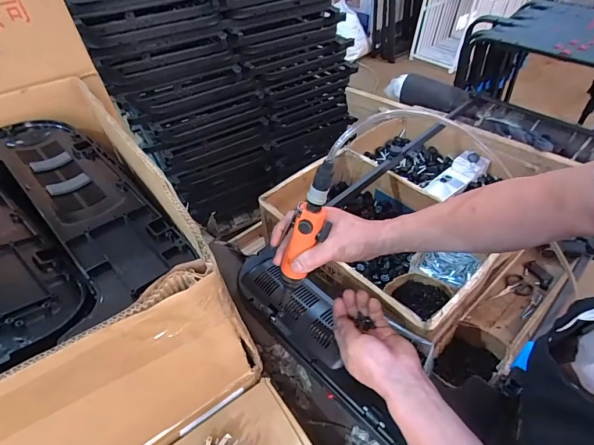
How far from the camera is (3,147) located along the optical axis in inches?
22.76

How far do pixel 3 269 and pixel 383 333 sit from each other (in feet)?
1.656

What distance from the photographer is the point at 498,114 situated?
1.098 metres

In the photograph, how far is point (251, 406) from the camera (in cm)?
50.2

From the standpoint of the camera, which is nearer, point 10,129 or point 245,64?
point 10,129

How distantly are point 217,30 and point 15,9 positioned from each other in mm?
869

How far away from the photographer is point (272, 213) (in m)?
0.865

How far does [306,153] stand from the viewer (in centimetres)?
189.3

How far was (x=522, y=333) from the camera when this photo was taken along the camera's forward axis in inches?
32.29

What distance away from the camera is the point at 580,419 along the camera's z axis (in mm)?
299

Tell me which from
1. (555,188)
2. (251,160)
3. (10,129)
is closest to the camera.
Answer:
(555,188)

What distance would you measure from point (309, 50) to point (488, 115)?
84.9 centimetres

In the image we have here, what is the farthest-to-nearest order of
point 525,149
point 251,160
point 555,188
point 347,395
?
point 251,160 → point 525,149 → point 347,395 → point 555,188

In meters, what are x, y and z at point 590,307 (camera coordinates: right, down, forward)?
(0.279, 0.081, 0.324)

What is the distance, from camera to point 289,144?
175.3cm

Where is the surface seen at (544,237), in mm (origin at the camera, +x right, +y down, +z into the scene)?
(319, 19, 442)

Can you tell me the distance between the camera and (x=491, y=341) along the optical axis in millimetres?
756

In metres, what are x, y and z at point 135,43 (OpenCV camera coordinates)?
(-0.573, -0.635, 1.271)

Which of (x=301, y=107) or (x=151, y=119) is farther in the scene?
(x=301, y=107)

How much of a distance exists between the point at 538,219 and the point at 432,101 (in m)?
0.907

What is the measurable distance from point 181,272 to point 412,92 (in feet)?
3.773

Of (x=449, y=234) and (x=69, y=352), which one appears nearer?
(x=69, y=352)

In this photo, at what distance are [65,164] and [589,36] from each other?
135.9 cm
